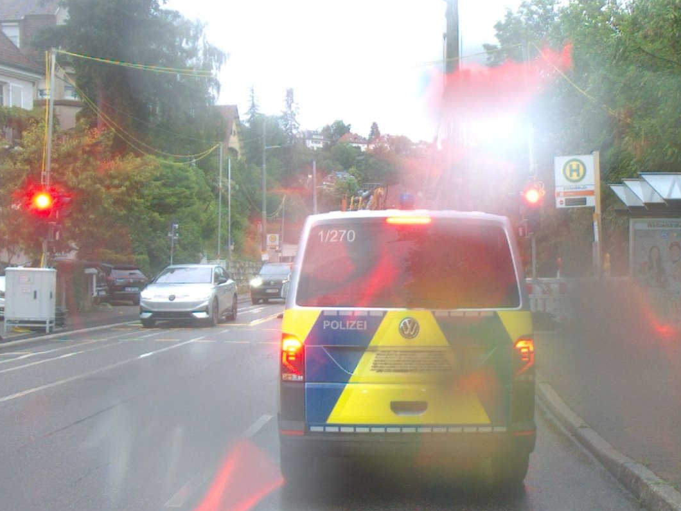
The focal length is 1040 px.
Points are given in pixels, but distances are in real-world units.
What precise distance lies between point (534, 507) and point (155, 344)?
14.0m

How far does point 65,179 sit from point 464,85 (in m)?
33.5

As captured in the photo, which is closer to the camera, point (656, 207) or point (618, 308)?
point (656, 207)

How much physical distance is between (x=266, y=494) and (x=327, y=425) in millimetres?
590

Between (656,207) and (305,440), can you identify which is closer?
(305,440)

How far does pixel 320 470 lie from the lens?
22.8 feet

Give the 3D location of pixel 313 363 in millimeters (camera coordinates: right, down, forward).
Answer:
(-182, 689, 6942)

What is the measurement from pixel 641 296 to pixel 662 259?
0.74 m

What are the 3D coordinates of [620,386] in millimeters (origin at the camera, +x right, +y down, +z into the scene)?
(3490, 1559, 12785)

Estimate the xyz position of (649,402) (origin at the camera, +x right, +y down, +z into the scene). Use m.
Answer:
(3.39, 1.54, 11.25)

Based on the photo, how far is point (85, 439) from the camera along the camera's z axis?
9476 millimetres

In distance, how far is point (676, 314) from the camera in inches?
739

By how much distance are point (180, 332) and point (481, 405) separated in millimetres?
17336

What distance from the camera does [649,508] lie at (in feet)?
22.4

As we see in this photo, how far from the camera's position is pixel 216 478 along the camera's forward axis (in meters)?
7.78

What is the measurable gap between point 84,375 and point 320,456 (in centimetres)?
880

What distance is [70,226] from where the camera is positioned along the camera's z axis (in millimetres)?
28486

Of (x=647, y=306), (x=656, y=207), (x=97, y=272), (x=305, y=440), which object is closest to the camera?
(x=305, y=440)

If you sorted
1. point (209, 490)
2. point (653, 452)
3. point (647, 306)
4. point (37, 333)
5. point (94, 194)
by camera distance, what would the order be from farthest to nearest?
point (94, 194) → point (37, 333) → point (647, 306) → point (653, 452) → point (209, 490)

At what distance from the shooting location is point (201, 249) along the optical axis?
45.4 meters

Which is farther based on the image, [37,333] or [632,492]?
[37,333]

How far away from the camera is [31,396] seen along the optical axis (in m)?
12.4

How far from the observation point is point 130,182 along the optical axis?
30614 mm
